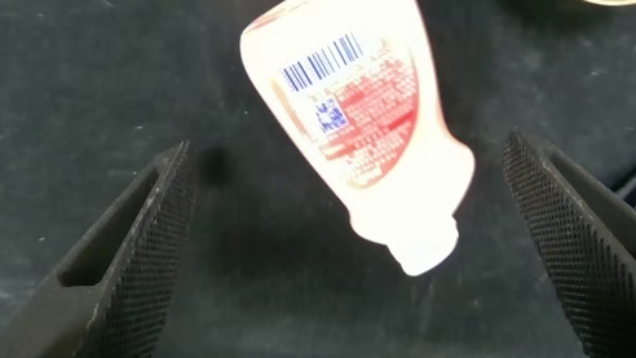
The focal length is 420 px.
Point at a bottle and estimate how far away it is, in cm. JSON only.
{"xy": [338, 57], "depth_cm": 11.2}
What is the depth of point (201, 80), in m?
0.14
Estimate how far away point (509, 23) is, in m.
0.15
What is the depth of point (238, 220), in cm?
16.5
